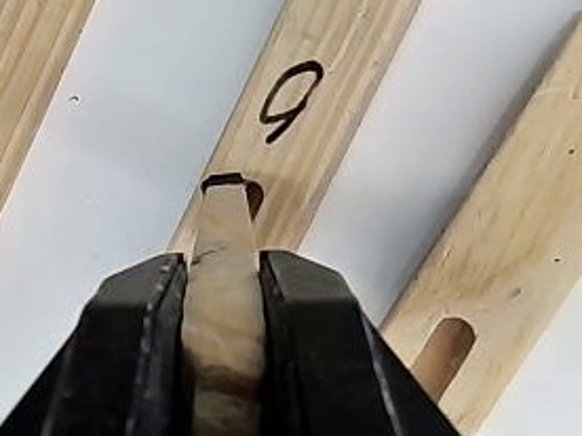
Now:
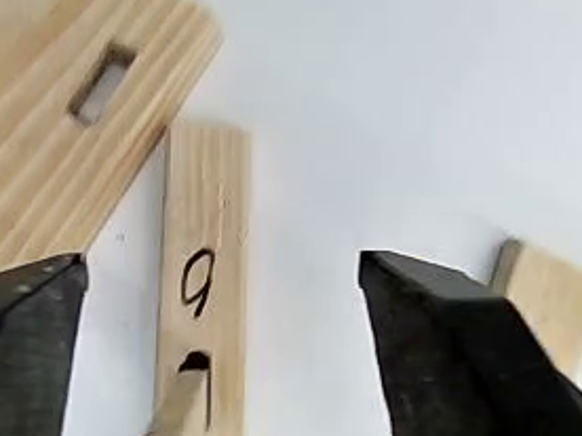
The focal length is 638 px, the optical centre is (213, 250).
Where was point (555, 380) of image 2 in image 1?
on the gripper
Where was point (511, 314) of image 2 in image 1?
on the gripper
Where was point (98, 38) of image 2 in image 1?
out of view
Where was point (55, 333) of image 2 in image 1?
on the gripper
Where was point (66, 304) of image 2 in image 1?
on the gripper
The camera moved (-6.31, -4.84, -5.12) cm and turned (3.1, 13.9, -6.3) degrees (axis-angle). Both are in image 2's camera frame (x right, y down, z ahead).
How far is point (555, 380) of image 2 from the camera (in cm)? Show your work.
Same point in image 1: it moves with the camera, so can't triangulate
Depth by eye ~ 6.2 cm
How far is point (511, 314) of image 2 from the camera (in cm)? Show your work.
Same point in image 1: it moves with the camera, so can't triangulate
Depth by eye ~ 7.0 cm
